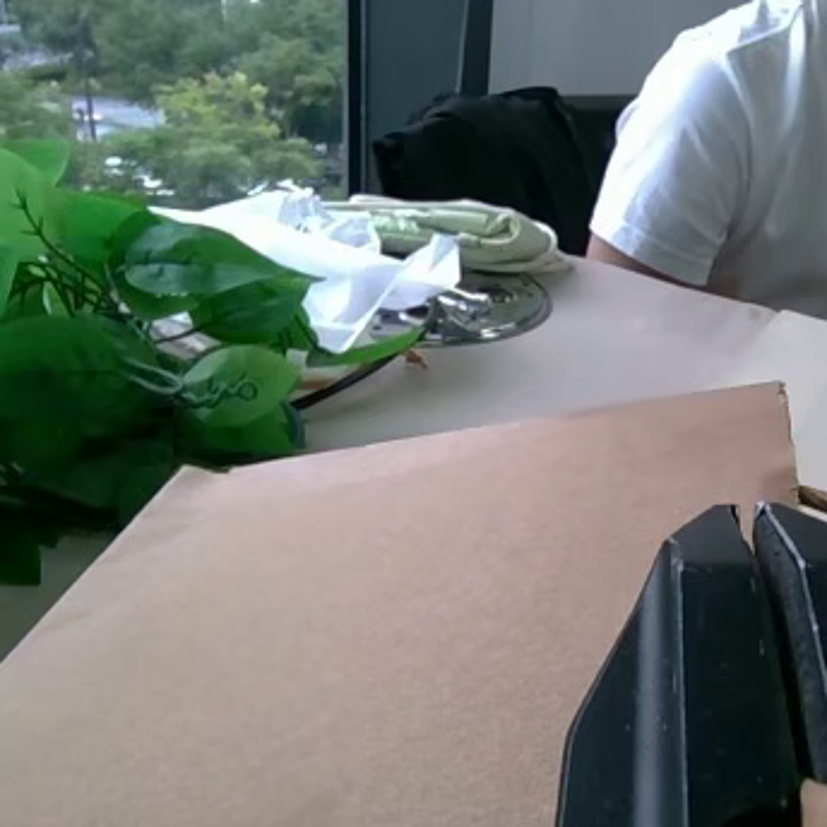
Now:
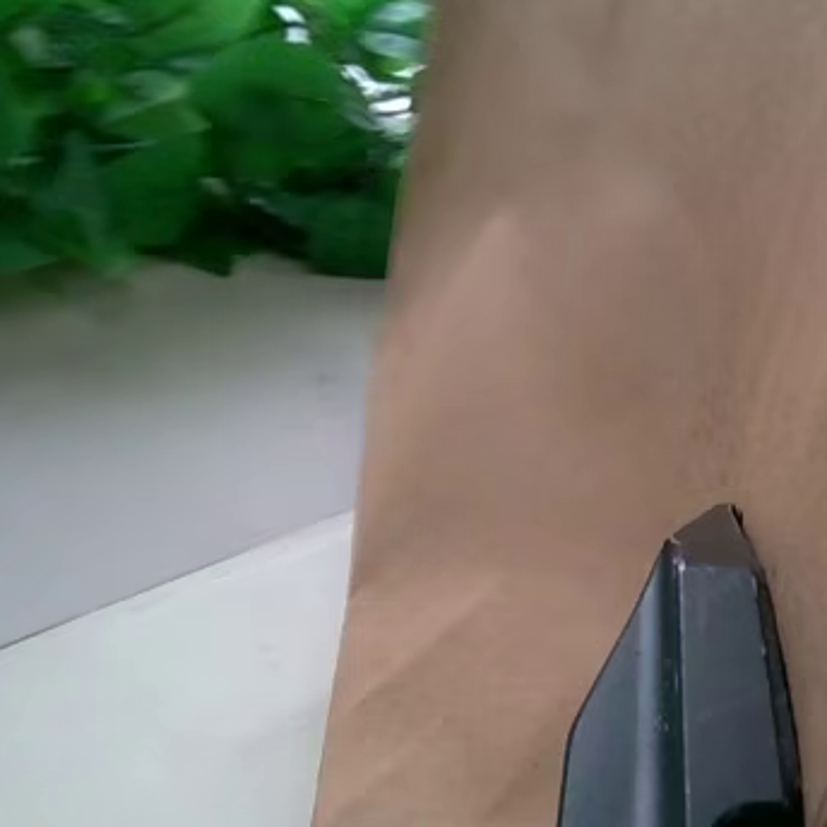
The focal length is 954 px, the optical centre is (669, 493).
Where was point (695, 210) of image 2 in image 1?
out of view
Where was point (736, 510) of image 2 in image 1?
on the gripper
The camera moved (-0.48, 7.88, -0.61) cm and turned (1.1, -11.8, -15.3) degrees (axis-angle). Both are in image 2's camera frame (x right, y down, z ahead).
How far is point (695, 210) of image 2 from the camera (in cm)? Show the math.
In image 1: out of view, so can't triangulate
Depth by eye ≈ 11.4 cm
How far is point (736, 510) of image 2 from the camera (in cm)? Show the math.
In image 1: it moves with the camera, so can't triangulate
Depth by eye ≈ 9.2 cm
